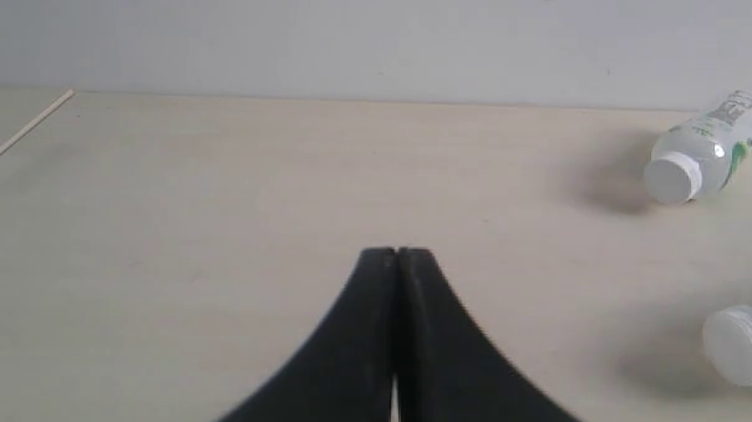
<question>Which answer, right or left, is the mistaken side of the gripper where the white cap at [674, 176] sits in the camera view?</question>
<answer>left</answer>
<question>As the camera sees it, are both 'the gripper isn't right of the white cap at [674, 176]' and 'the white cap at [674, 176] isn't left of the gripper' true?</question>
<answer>yes</answer>
